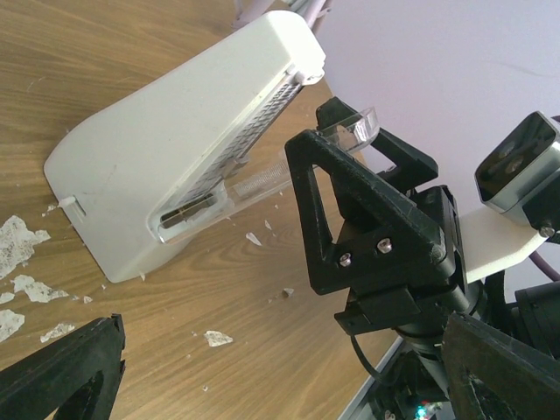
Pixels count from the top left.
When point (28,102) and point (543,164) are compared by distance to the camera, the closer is point (543,164).
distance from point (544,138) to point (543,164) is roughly 12 mm
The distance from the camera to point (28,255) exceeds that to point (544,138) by 71 mm.
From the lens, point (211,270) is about 316 mm away.
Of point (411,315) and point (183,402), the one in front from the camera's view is point (411,315).
